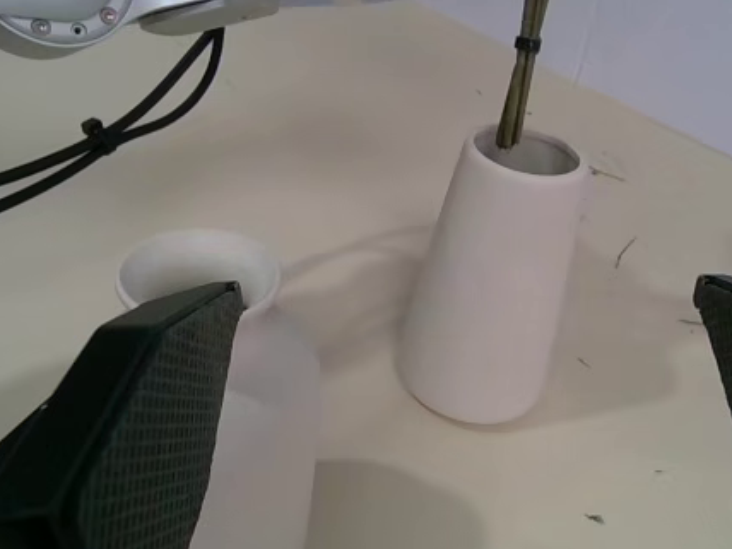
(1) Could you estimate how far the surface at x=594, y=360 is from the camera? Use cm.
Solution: 39.5 centimeters
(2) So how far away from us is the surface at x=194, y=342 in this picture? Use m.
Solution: 0.085 meters
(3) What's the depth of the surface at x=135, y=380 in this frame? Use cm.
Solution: 7.0 centimeters
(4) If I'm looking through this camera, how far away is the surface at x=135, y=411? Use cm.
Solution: 6.9 centimeters
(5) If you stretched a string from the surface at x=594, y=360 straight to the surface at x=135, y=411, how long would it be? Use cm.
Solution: 36.4 centimeters
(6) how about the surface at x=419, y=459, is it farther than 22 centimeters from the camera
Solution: Yes
